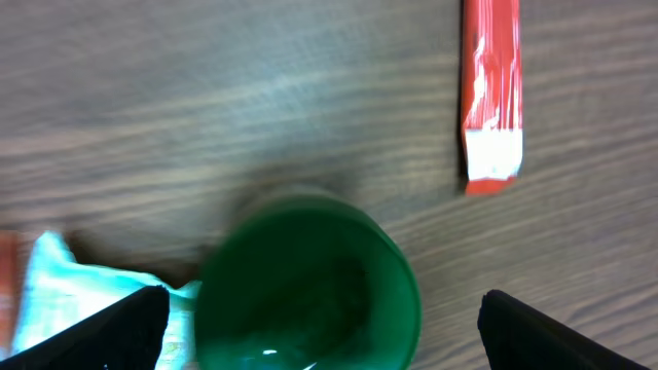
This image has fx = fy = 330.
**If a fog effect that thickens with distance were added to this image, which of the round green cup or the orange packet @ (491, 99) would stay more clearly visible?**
the round green cup

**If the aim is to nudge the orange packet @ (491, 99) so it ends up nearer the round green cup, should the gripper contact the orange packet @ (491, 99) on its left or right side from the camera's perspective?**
right

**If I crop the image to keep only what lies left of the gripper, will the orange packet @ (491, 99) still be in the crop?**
no

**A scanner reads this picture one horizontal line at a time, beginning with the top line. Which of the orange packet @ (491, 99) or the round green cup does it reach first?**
the orange packet

